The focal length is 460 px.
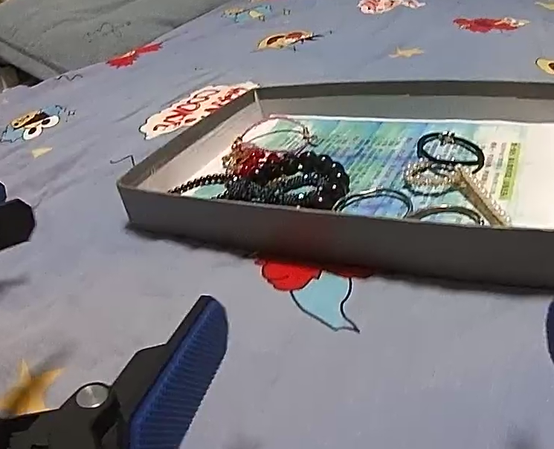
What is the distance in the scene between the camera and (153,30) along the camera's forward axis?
95.7cm

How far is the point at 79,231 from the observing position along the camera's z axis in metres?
0.336

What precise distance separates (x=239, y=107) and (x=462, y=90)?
8.18 inches

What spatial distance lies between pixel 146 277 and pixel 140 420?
0.206 meters

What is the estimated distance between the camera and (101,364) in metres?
0.213

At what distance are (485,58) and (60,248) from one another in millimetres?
506

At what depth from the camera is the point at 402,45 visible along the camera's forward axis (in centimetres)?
60.1

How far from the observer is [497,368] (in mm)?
157

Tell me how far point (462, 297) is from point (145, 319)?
6.40 inches

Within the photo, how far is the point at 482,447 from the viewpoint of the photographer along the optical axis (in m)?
0.131

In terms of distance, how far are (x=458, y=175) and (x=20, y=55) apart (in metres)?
0.933

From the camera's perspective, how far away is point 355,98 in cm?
38.9

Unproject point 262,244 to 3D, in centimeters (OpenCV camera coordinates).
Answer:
(-0.9, 1.1, 26.1)

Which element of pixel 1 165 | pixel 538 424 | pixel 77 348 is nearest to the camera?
pixel 538 424

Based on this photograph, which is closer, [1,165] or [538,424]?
[538,424]

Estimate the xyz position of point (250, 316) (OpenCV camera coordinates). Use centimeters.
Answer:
(-1.4, 4.5, 22.1)

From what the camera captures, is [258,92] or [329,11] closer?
[258,92]

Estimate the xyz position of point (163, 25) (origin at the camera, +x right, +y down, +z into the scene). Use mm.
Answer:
(-289, -457, 995)

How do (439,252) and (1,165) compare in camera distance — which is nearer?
(439,252)

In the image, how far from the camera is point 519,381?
148mm

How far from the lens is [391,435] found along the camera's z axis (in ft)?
0.482

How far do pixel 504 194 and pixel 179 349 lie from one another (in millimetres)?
226

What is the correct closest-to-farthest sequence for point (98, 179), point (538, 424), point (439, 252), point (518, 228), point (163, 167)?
point (538, 424)
point (518, 228)
point (439, 252)
point (163, 167)
point (98, 179)
